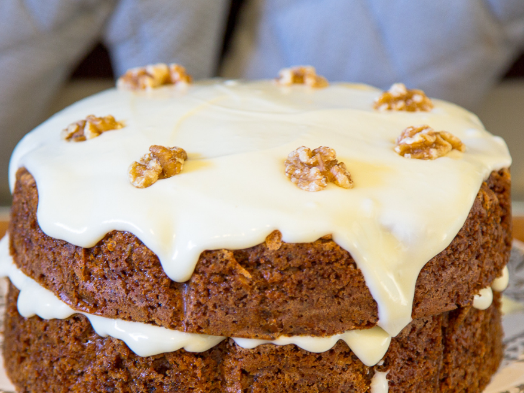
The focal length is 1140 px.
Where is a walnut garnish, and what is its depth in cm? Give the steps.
Location: (153, 76)
Edge pixels: (118, 81), (187, 72)
Size in pixels = √((187 - 118)² + (81 - 72)²) = 70 px
Physical size ≈ 3.2 cm
Depth = focal length · physical size / size in pixels = 1140 · 3.2 / 70 = 52.1 cm
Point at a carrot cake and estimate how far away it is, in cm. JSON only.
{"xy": [255, 262], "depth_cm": 39.7}
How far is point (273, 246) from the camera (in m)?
0.39
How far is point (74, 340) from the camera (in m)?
0.43
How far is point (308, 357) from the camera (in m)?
0.41
